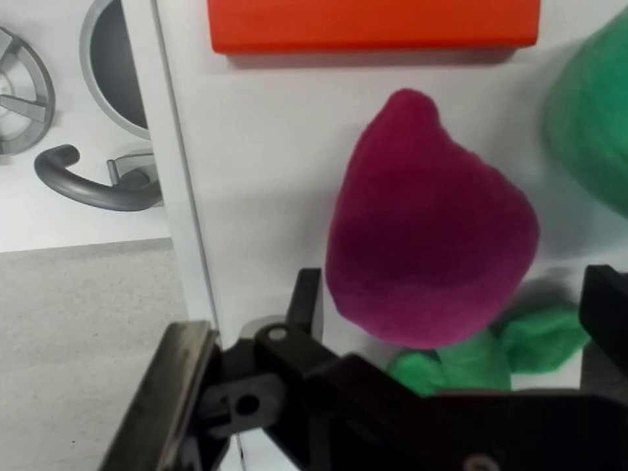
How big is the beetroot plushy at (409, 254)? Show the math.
Actual size ≈ 5.9 cm
Endpoints: (362, 327), (476, 155)
Apparent size = √((476 - 362)² + (327 - 155)²) = 206 px
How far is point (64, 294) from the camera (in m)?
1.044
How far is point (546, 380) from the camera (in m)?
0.180
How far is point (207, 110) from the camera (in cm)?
14.9
